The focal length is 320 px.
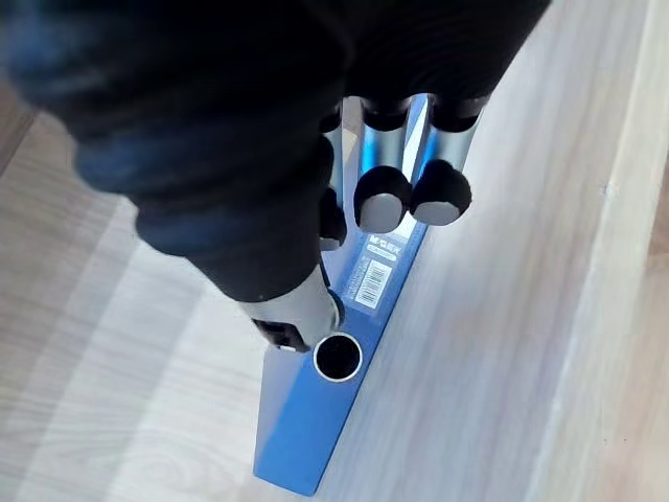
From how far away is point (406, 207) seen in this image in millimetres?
119

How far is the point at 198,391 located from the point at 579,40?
42.9 centimetres

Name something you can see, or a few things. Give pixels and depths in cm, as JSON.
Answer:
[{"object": "blue folder", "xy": [331, 403], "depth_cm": 15.9}]

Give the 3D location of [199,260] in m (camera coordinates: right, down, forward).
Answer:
(-0.027, -0.001, 0.066)

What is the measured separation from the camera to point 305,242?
0.232 ft

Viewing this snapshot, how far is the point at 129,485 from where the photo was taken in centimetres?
34.2

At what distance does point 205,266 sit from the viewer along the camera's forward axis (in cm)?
6.6

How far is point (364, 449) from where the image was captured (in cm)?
15.6

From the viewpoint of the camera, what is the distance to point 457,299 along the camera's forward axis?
140 millimetres

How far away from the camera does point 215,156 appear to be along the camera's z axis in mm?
48

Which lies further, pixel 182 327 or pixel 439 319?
pixel 182 327

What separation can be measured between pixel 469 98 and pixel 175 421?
41.6 cm

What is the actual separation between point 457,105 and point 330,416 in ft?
0.48

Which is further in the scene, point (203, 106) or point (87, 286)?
point (87, 286)

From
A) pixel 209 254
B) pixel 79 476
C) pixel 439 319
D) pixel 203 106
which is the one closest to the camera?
pixel 203 106

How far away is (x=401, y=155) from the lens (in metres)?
0.12

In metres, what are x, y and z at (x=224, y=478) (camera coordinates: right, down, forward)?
(-0.119, 0.249, 0.364)

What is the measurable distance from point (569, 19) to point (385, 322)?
0.16 meters
